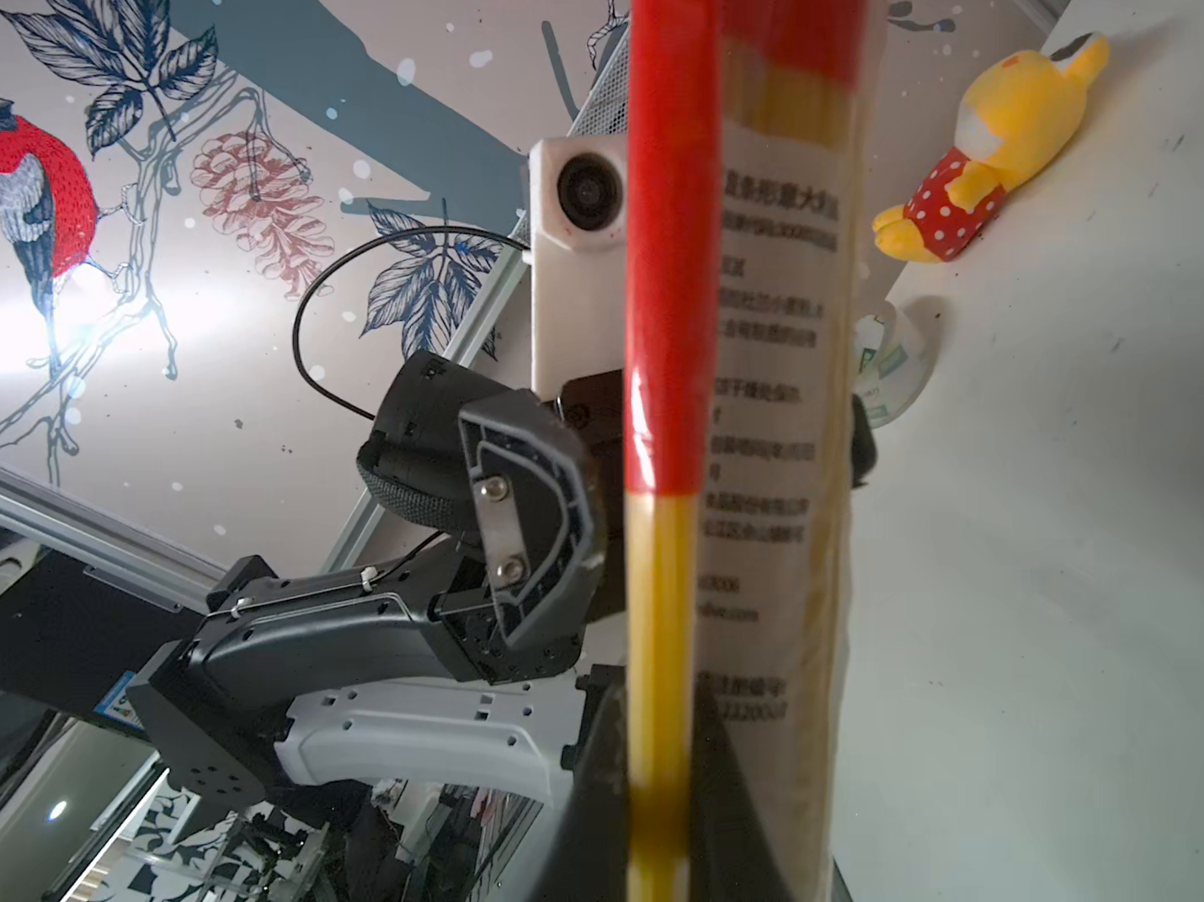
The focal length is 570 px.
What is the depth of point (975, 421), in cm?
41.9
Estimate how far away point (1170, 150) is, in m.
0.387
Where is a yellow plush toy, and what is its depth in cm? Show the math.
Location: (1024, 104)
Edges: (958, 116), (1032, 175)
Span in the image = sqrt((1032 - 958)**2 + (175 - 116)**2) = 95 px
True span ~ 7.8 cm
Distance from the camera = focal length * true span / span in the image = 570 * 7.8 / 95 = 46.8 cm
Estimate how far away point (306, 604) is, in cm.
32.3
